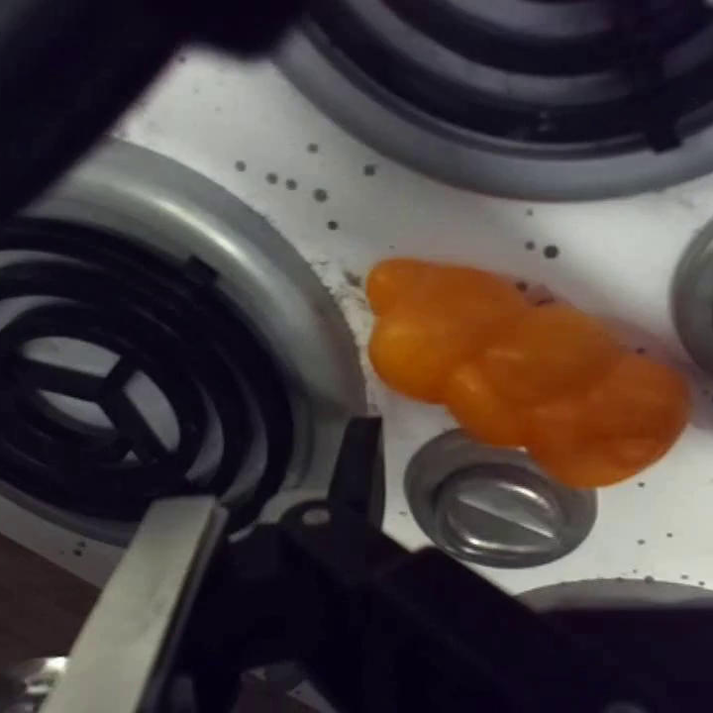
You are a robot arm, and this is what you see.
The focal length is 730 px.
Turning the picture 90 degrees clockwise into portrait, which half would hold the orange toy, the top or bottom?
Bottom
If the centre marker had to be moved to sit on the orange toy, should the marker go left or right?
Right
